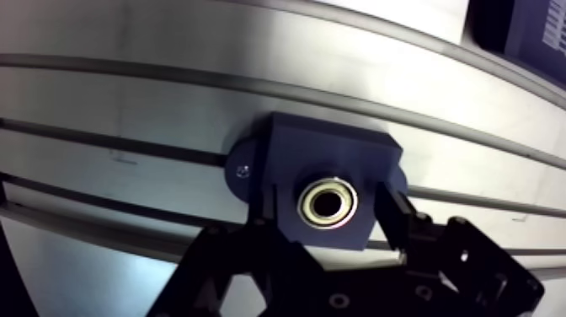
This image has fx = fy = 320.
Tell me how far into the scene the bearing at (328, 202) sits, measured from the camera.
Somewhere near 179 mm.

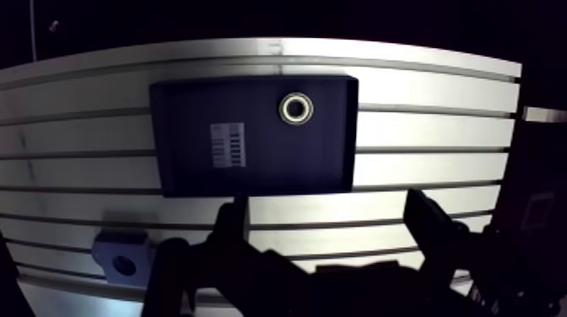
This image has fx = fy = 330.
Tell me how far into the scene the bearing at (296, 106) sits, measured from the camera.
Somewhere near 335 mm.

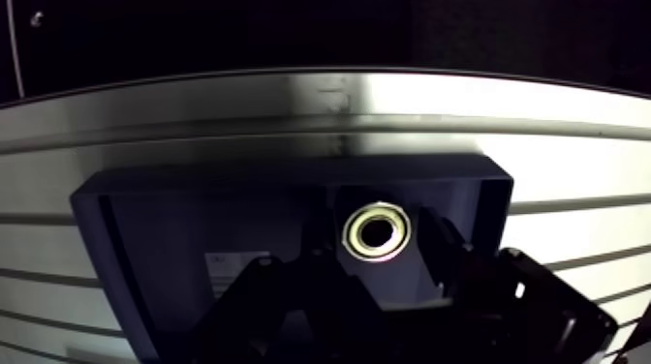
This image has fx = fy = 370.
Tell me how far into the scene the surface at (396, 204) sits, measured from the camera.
Somewhere near 183 mm.

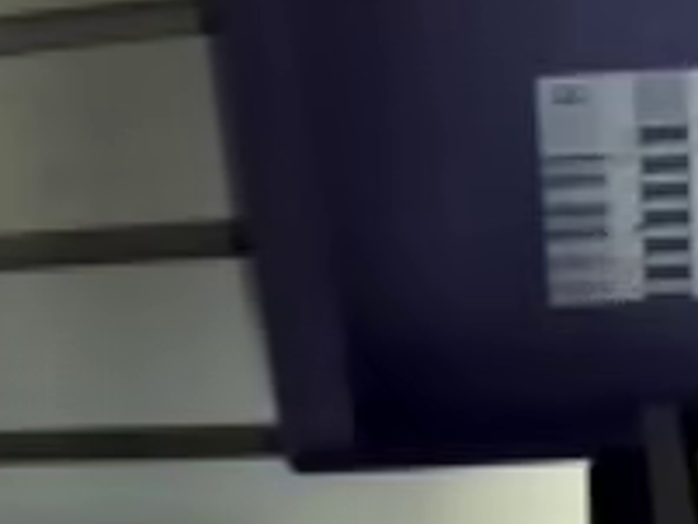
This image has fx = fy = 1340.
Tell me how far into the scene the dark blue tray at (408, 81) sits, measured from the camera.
Somewhere near 271 mm.

